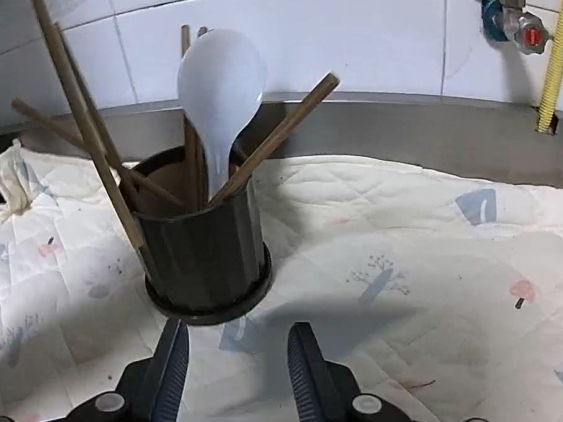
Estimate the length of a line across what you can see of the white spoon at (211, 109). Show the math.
Physical size ≈ 5.9 cm
Edge pixels: (178, 95), (246, 125)
Size in pixels = sqrt((246 - 178)^2 + (125 - 95)^2) = 74 px
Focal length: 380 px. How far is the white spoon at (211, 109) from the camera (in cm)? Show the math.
Depth = focal length * physical size / size in pixels = 380 * 5.9 / 74 = 30.3 cm
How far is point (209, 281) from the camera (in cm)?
27.9
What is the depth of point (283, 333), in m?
0.29
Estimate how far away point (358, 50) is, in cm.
32.1
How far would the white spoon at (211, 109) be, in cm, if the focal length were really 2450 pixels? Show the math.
Depth = focal length * physical size / size in pixels = 2450 * 5.9 / 74 = 195.3 cm
